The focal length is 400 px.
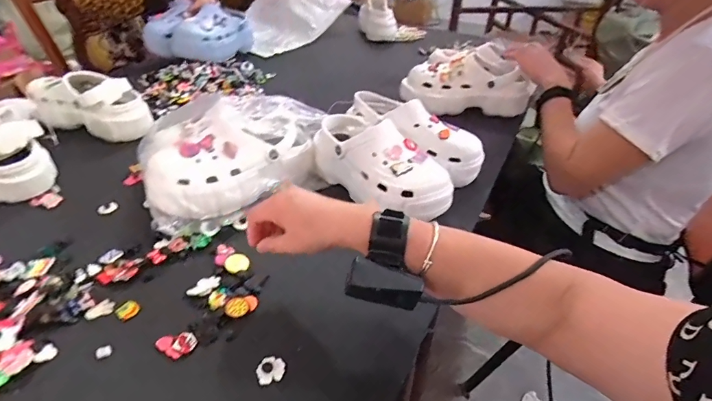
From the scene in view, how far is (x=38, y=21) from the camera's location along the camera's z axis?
1230mm

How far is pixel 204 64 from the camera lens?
3.127 feet

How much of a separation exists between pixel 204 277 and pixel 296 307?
0.132 metres

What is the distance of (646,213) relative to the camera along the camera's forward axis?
78.1 centimetres

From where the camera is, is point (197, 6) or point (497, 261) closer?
point (497, 261)

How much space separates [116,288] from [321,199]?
288 millimetres

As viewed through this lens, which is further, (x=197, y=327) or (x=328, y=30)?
(x=328, y=30)

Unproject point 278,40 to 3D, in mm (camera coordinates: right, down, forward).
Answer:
(-240, -496, 1250)

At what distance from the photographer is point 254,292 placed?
19.44 inches

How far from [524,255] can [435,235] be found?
0.086 m

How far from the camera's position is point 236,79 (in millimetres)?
958

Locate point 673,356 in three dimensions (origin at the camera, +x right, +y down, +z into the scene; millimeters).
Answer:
(195, 95, 246)

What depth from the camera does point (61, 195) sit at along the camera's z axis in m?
0.629

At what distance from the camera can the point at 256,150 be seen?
592mm

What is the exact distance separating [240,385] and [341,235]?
19.5 cm

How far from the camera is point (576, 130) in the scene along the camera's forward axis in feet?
2.526

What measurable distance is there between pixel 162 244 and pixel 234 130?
192mm

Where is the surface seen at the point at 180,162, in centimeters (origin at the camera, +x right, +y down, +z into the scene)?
(-24.6, -5.3, 56.3)

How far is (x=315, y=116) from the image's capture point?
2.309 ft

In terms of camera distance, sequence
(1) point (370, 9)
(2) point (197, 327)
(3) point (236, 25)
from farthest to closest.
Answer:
(1) point (370, 9)
(3) point (236, 25)
(2) point (197, 327)

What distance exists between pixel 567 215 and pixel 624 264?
15.1cm

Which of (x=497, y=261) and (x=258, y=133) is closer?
(x=497, y=261)

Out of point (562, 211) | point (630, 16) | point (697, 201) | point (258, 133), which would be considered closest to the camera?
point (258, 133)
